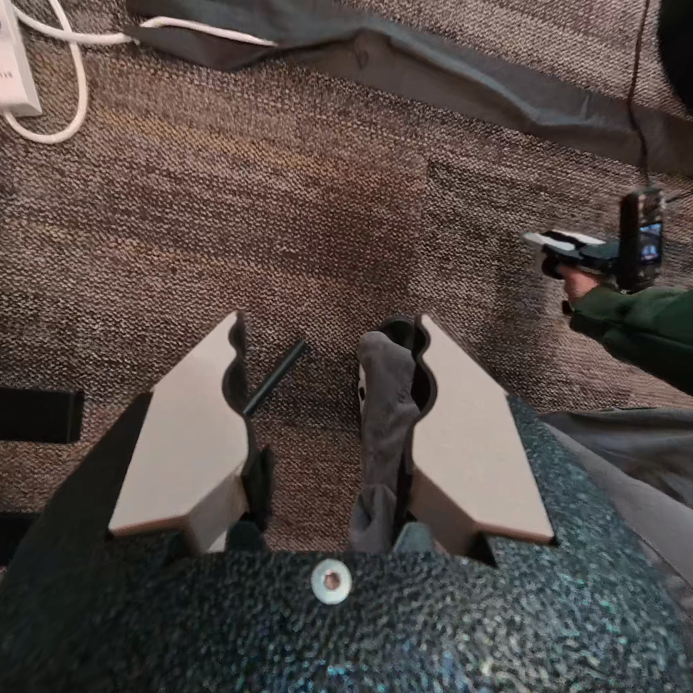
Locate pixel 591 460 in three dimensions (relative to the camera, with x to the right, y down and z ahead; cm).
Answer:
(17.2, 8.1, 24.9)

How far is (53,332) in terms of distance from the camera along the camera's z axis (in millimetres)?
467

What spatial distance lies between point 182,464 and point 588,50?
91.9 cm

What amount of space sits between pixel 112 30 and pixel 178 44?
0.299 feet

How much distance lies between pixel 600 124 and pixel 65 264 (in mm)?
939

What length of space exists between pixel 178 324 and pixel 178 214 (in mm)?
168

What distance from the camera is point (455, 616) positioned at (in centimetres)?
4.7

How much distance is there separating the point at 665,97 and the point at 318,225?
0.71 metres

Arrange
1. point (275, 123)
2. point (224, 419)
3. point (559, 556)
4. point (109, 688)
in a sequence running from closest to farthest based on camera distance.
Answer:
1. point (109, 688)
2. point (559, 556)
3. point (224, 419)
4. point (275, 123)

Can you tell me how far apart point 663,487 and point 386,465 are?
26.0cm

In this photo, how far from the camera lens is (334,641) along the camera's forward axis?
44 millimetres

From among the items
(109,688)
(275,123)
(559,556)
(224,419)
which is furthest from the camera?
(275,123)

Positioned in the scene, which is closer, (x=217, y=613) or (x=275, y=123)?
(x=217, y=613)

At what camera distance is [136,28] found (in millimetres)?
443

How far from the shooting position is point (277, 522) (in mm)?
565

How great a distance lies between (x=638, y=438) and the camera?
0.945ft

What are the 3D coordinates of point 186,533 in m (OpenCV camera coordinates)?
(-0.030, 0.034, 0.059)

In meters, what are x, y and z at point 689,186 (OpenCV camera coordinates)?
(0.666, -0.315, 0.705)

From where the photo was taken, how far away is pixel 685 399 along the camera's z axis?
74.7 centimetres

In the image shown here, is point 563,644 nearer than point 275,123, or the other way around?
point 563,644

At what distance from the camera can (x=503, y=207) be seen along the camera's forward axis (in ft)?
2.04

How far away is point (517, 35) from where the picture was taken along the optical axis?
60.1 cm

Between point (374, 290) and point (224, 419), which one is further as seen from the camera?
point (374, 290)
